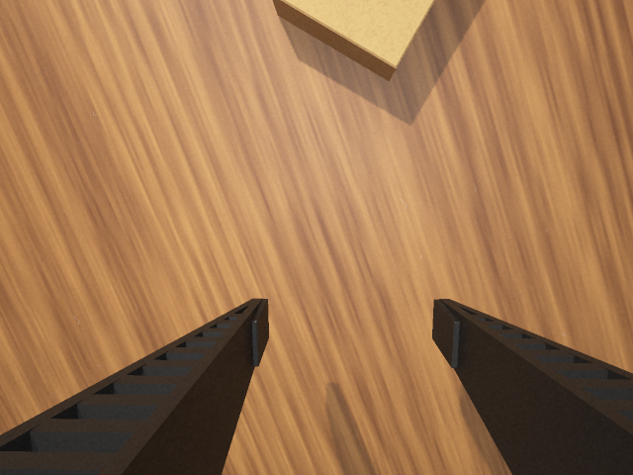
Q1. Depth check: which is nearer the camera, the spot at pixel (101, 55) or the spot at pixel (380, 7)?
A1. spot at pixel (380, 7)

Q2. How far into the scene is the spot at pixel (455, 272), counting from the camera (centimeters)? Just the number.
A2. 21

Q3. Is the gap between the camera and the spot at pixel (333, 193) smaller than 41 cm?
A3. Yes

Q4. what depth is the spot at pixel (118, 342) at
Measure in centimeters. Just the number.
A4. 23

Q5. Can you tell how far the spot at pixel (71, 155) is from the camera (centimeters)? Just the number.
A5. 21

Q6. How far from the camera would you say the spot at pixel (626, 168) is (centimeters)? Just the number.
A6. 20

